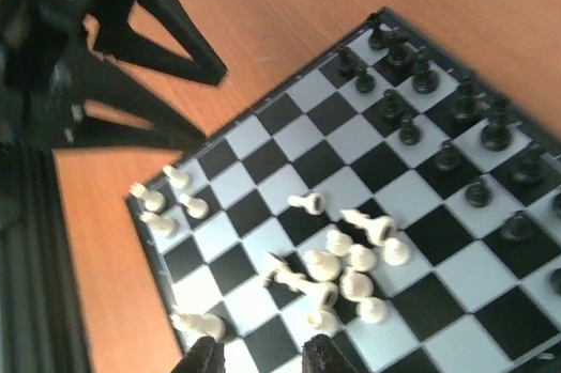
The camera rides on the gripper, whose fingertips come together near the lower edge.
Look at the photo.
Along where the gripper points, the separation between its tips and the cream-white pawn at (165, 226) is 0.223 m.
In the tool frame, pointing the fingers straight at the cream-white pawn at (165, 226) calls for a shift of 0.078 m left and 0.085 m down.
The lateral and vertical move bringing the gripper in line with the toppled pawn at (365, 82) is 0.076 m right and 0.021 m up.
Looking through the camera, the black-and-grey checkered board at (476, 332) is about 0.229 m away.
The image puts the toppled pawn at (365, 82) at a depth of 0.316 m.
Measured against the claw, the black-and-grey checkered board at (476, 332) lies right.
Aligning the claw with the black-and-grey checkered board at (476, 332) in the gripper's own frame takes 0.118 m right and 0.089 m down.
